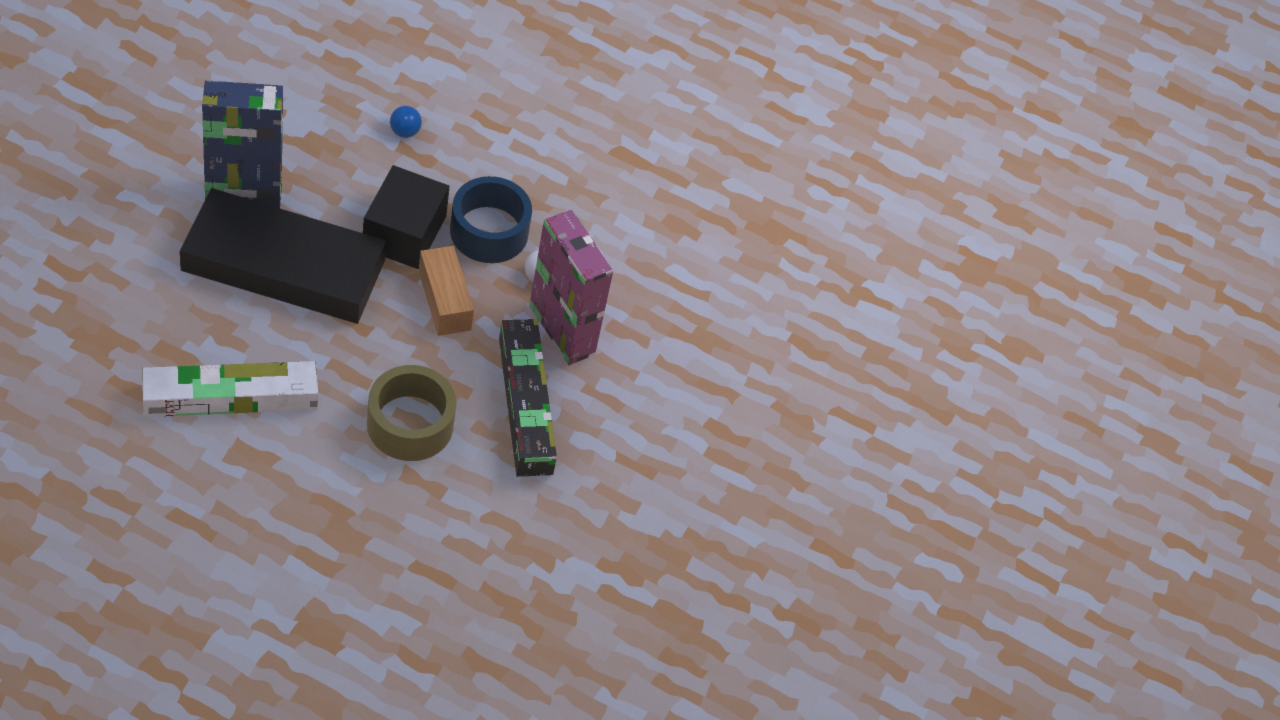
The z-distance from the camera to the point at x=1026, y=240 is 9.3 feet.
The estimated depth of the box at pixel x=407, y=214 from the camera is 8.6 feet.
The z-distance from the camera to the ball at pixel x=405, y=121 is 9.0 feet.
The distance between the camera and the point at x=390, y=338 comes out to 8.6 feet.
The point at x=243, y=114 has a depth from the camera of 8.3 feet.
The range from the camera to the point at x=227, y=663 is 7.7 feet.
